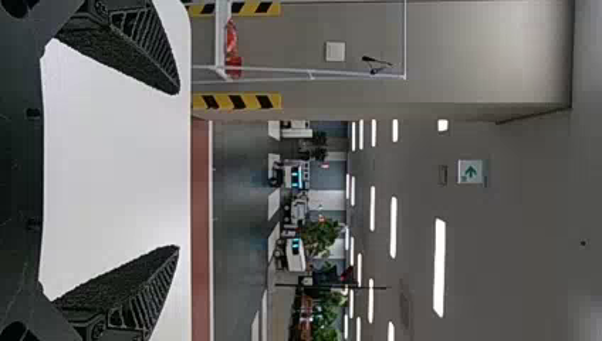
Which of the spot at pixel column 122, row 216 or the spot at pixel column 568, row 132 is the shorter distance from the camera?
spot at pixel column 122, row 216

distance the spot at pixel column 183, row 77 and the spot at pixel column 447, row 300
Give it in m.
4.22

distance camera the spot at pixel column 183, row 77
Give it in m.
0.54

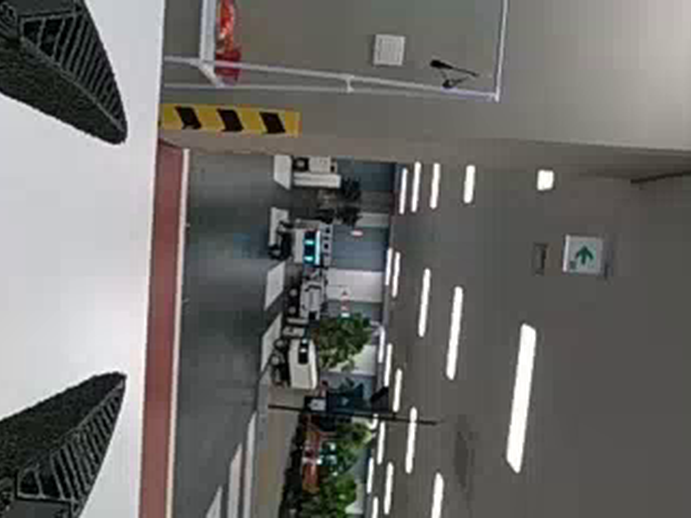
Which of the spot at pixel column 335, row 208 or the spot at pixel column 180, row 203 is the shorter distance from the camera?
spot at pixel column 180, row 203

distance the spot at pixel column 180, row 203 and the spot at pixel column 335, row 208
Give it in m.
8.34

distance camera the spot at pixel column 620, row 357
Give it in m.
2.82

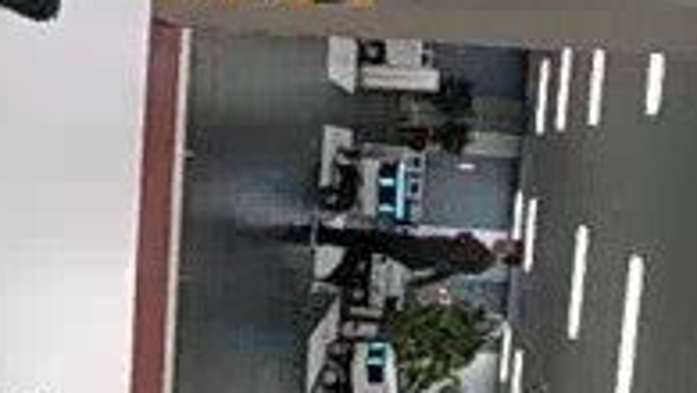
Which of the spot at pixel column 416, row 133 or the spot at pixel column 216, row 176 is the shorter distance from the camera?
spot at pixel column 216, row 176

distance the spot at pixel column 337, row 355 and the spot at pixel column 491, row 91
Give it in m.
5.15

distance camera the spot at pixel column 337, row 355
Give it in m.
7.94

